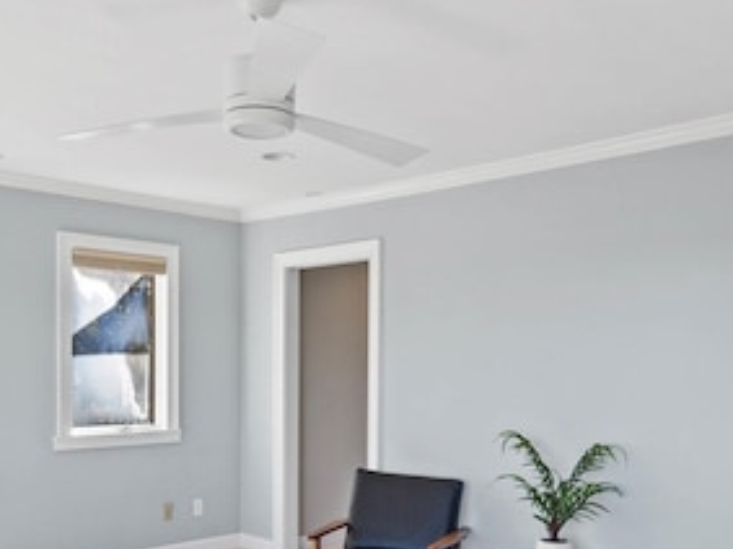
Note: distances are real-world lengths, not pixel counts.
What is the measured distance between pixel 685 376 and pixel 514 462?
3.27 ft

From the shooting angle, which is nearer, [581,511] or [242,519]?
[581,511]

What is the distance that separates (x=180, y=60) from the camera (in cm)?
295

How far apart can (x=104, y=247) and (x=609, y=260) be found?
304 centimetres

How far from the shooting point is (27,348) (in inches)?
187

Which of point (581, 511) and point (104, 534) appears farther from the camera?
point (104, 534)

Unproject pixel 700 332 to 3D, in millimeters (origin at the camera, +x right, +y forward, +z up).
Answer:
(1484, 3733, -273)

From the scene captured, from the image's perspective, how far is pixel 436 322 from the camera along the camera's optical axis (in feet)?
15.4

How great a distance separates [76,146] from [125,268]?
131cm

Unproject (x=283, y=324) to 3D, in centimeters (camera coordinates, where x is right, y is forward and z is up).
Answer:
(-58, 562, -36)

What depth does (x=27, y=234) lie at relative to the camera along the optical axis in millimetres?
4811

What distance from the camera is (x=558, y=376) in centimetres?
417

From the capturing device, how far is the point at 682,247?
3.84 metres

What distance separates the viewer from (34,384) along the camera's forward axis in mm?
4755

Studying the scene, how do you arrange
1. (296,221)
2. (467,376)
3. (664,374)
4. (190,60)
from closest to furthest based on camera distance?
(190,60) → (664,374) → (467,376) → (296,221)

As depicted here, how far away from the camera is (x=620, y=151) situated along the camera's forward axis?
4.06 m

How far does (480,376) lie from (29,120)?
2592mm

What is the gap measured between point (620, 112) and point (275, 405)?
3041 millimetres

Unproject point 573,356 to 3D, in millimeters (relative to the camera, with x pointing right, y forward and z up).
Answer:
(1027, 4130, -420)

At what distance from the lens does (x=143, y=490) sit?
5207 mm

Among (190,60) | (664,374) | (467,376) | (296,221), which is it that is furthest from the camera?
(296,221)

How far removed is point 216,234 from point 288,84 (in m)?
3.57

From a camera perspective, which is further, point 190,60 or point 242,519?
point 242,519
